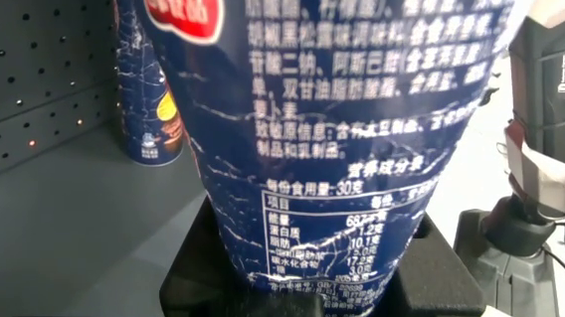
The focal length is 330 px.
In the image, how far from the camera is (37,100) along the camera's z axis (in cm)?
30.2

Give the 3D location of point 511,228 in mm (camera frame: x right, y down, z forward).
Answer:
(334, 101, 474)

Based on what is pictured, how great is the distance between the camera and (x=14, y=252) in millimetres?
262

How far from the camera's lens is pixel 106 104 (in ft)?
1.236

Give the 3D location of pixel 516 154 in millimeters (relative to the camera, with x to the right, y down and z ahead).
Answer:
(286, -5, 398)

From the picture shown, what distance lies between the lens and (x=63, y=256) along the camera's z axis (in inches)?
10.66

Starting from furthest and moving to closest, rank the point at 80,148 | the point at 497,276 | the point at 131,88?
the point at 497,276 → the point at 80,148 → the point at 131,88

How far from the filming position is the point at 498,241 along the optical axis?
1.623 feet

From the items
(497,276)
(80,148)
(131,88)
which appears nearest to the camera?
(131,88)

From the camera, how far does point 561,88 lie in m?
0.343

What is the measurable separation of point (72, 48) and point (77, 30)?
1.8 cm

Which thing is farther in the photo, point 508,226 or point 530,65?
point 508,226

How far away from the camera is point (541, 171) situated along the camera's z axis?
392 mm

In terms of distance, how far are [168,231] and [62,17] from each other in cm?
21.6

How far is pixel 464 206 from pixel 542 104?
293 mm

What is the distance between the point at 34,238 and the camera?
27.4 centimetres

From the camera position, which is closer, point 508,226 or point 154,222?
point 154,222

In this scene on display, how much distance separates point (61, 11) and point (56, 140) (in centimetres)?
13.7

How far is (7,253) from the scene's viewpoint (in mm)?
260

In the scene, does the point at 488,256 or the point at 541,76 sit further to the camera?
the point at 488,256

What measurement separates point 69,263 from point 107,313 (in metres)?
0.057

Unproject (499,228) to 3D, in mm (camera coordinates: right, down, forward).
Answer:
(327, 105, 490)

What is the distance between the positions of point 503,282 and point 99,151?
561mm
